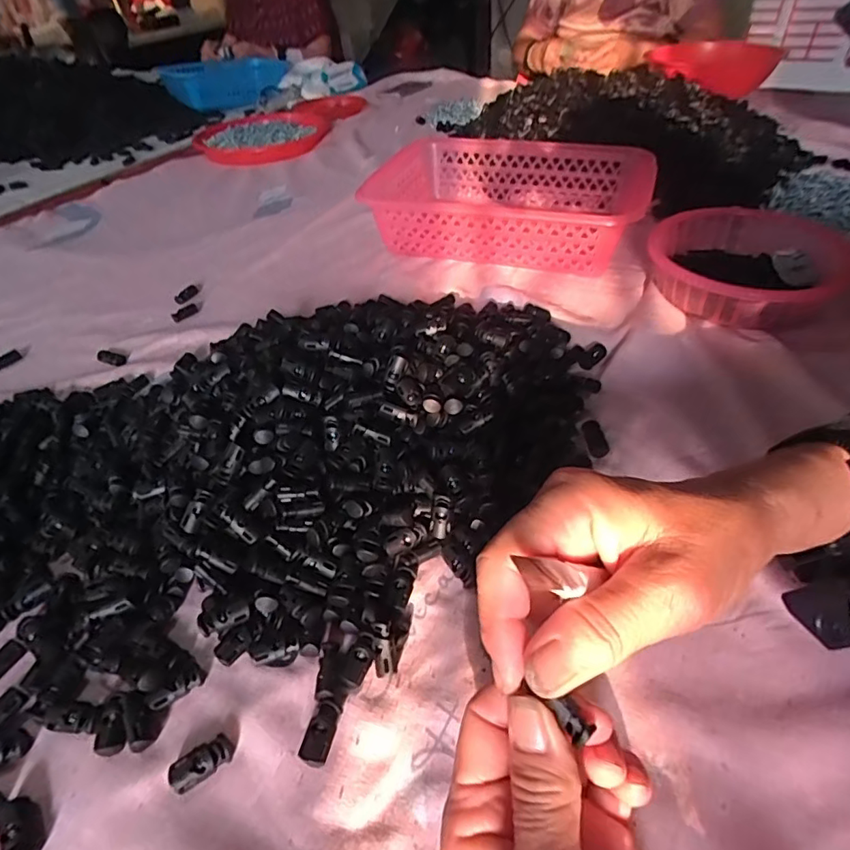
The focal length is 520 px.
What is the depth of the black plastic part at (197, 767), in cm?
24.8
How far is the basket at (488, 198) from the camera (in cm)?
63.2
